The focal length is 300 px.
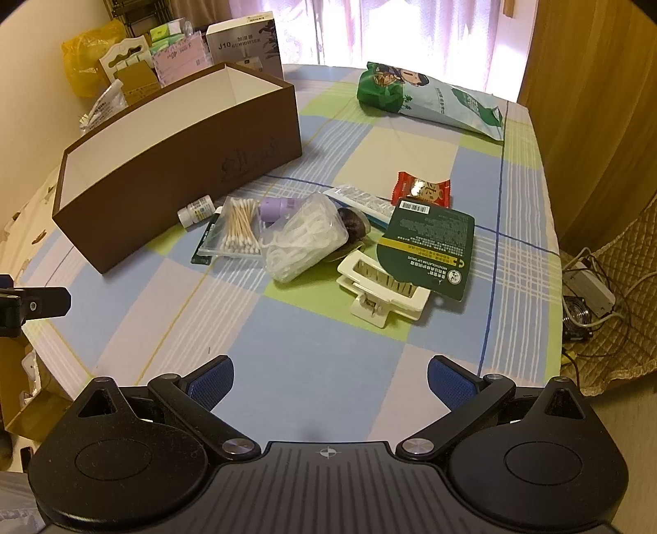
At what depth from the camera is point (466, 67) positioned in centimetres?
108.1

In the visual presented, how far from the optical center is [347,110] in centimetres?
50.2

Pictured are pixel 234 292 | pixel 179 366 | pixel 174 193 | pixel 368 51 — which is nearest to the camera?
pixel 179 366

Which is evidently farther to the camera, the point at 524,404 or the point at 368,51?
the point at 368,51

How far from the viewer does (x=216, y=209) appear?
38.8 cm

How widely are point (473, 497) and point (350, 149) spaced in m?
0.462

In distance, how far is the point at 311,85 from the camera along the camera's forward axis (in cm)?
57.9

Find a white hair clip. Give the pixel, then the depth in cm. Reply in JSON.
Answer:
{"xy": [382, 290], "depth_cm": 27.2}

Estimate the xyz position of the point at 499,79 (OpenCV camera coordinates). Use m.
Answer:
(0.801, -0.956, 1.023)

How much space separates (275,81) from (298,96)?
219mm

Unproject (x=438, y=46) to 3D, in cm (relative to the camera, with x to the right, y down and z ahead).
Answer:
(52.5, -112.7, 106.0)

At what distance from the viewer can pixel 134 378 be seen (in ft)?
0.867

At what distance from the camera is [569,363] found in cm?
51.3

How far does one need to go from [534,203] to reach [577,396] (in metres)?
0.395

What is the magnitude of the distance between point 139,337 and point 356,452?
0.316m

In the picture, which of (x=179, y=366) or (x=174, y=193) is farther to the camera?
(x=174, y=193)

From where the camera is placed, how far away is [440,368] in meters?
0.120

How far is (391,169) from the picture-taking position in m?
0.403
